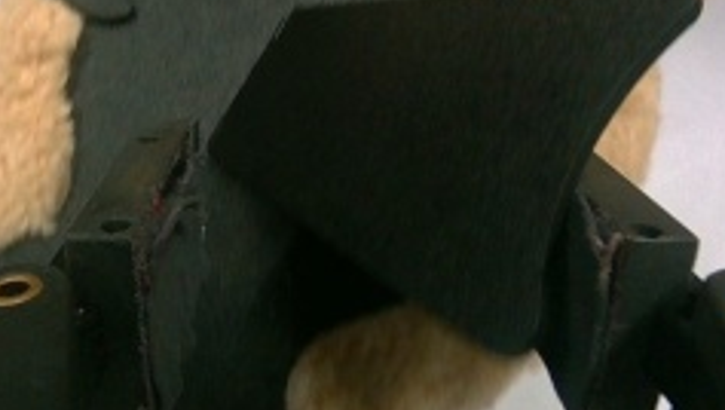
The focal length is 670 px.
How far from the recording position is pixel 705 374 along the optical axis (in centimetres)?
7.0

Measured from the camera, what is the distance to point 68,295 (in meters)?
0.07

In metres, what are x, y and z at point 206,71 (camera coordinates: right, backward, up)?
(-0.038, -0.156, 0.032)

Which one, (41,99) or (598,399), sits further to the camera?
(41,99)

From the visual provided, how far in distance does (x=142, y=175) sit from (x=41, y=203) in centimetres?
7.2

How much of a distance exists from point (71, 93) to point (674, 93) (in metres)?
0.18

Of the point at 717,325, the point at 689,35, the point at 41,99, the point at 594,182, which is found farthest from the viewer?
the point at 689,35

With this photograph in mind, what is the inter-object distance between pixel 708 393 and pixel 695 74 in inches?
6.83

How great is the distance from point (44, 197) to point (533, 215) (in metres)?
0.11

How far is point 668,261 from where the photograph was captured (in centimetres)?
7.6

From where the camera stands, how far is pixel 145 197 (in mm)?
77

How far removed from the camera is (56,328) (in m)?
0.06

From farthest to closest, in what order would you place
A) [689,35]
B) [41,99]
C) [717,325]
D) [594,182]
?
[689,35] > [41,99] > [594,182] > [717,325]

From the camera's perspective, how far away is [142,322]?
7.2 cm

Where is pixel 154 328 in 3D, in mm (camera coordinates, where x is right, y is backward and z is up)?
(-24, -74, -14)

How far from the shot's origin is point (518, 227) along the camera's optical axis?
0.09m

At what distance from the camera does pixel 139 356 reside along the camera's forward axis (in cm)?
7.3

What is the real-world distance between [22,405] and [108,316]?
18mm

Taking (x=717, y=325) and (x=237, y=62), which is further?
(x=237, y=62)

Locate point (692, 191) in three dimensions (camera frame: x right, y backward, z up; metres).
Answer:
(0.090, -0.193, 0.004)

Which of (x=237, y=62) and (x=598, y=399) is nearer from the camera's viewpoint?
(x=598, y=399)

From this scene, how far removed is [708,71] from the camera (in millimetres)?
217

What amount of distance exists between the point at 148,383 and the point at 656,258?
5.8cm
